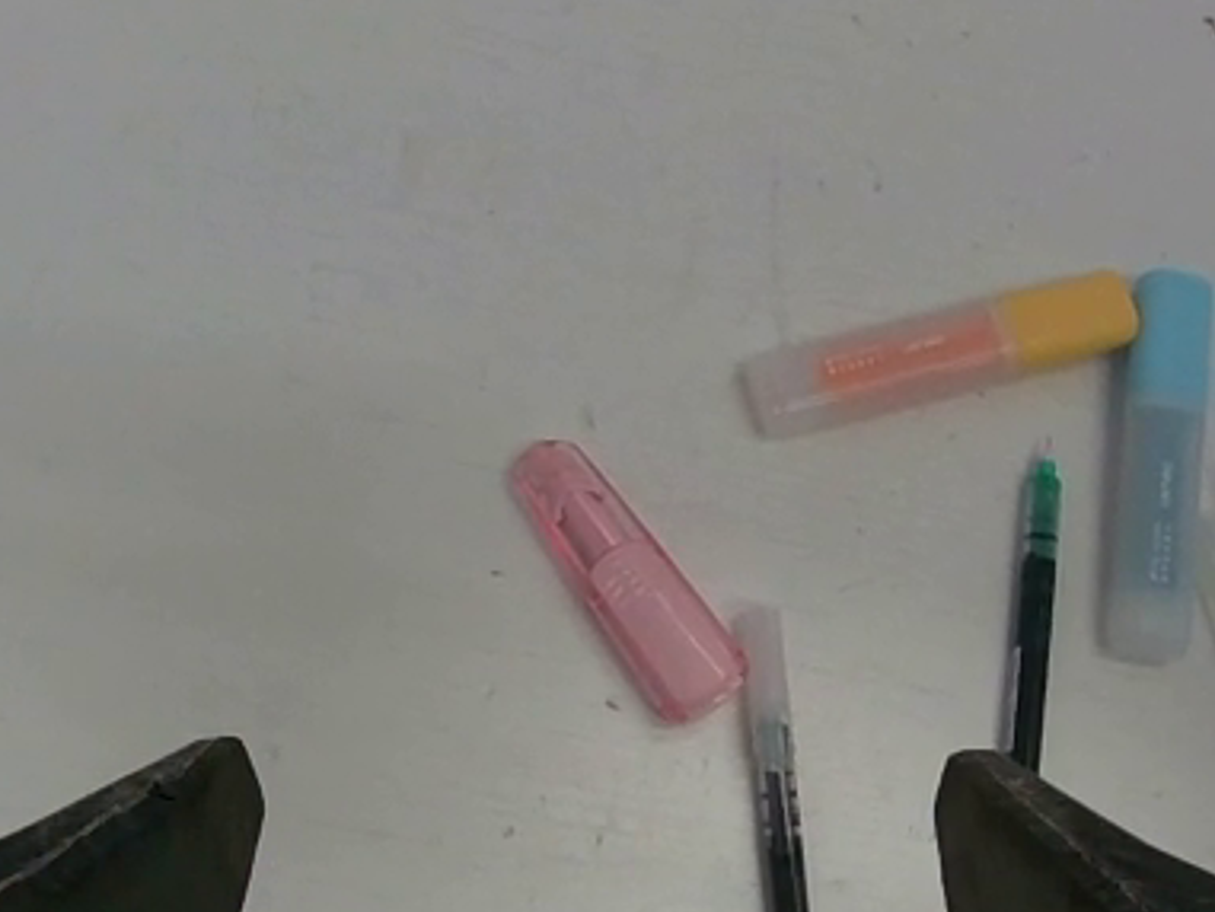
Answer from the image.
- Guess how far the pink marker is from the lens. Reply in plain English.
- The estimated depth of the pink marker from the camera is 328 millimeters.
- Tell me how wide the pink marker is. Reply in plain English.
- The width across the pink marker works out to 24 millimeters.
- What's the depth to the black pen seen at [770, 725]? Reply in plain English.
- The camera depth at the black pen seen at [770, 725] is 332 millimeters.
